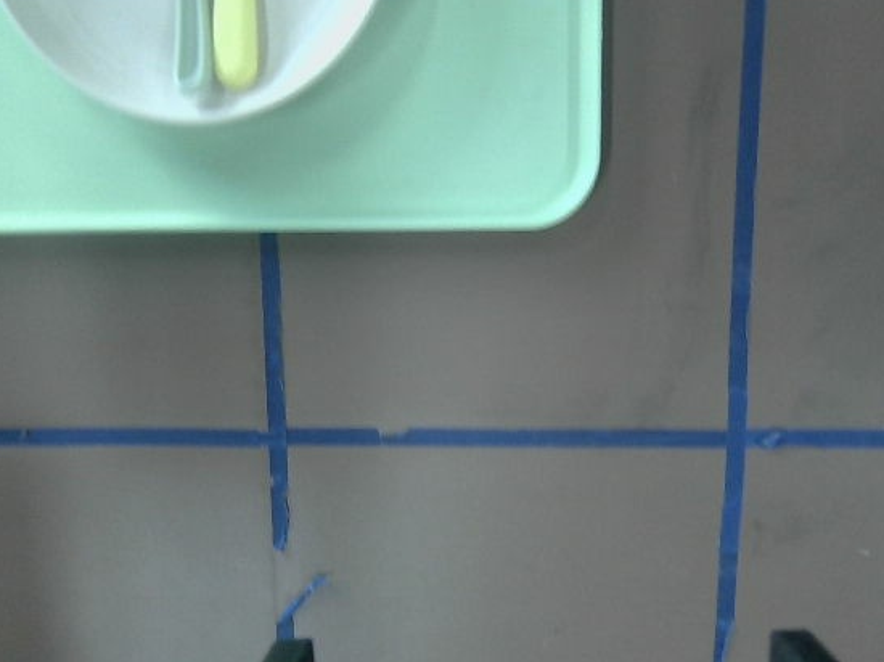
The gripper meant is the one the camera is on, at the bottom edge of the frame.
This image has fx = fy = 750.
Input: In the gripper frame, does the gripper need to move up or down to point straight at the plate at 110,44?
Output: Move up.
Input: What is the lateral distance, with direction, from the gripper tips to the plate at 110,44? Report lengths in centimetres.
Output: 19.6 cm to the left, more or less.
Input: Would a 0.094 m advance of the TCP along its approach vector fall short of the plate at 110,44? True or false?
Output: True.
